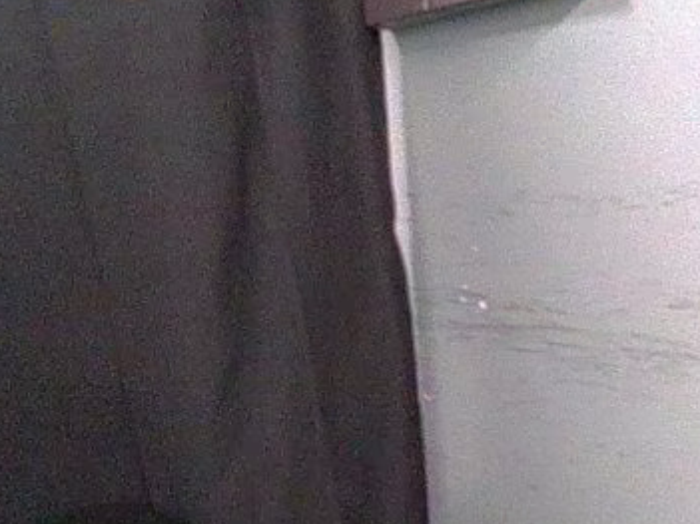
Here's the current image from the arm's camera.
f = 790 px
Input: Of the two, point x=403, y=262 and point x=16, y=96, which is closest to the camera?
Output: point x=16, y=96
Input: Is it the case that point x=619, y=449 lies farther from the camera than point x=204, y=369? Answer yes or no.
Output: No
Input: What depth would a depth sensor at the camera report for point x=421, y=471 in cm? Leave out the unit.
Output: 89.0
Input: Based on this photo, what's the distance between point x=619, y=449 and point x=455, y=331 in cm? Leave out the unit.
Output: 22.6
